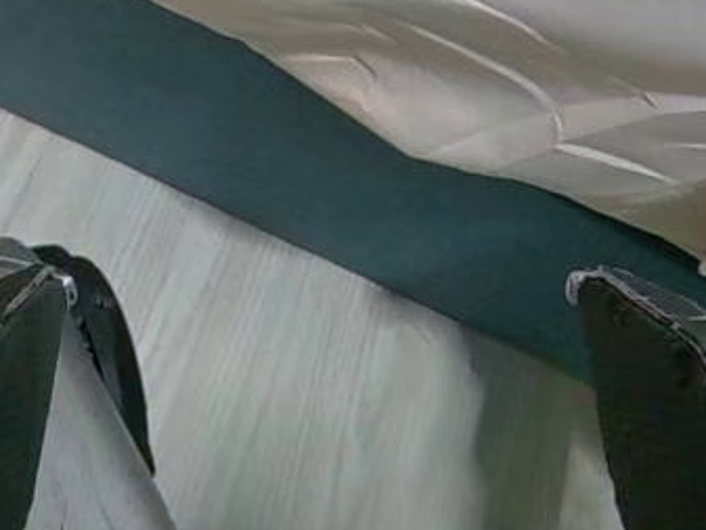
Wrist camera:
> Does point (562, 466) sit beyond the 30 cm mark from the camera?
Yes
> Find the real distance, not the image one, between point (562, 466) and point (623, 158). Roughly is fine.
39 cm
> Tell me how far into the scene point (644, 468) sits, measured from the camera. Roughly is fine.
9 cm
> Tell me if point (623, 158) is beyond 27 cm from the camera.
Yes
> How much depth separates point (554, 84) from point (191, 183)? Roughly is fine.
23 cm
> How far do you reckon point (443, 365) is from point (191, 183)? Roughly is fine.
24 cm
